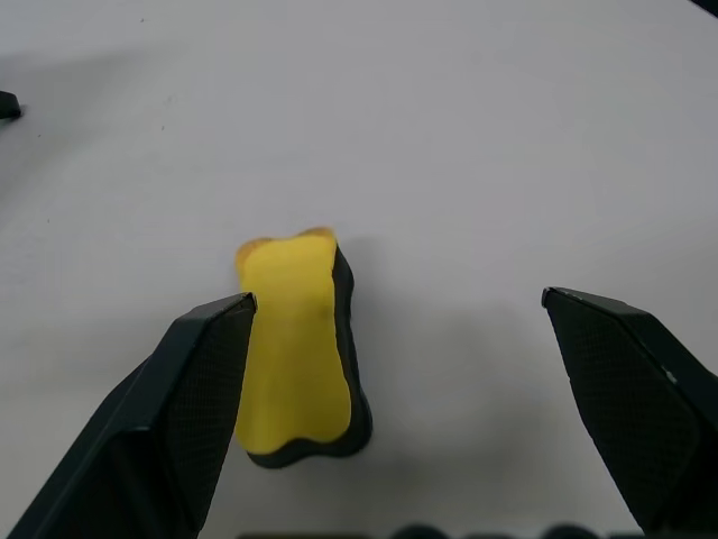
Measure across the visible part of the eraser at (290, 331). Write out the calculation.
Actual size ≈ 6.8 cm
Endpoints: (278, 239), (307, 456)
Size in the image = √((307 - 278)² + (456 - 239)²) = 219 px
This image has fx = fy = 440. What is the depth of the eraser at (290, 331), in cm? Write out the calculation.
Distance = focal length · actual size / size in the image = 440 · 6.8 / 219 = 13.7 cm
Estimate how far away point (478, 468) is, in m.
0.11
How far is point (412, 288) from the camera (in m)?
0.15
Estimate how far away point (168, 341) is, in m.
0.07
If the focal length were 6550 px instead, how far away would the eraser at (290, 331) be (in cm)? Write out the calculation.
Distance = focal length · actual size / size in the image = 6550 · 6.8 / 219 = 203.4 cm
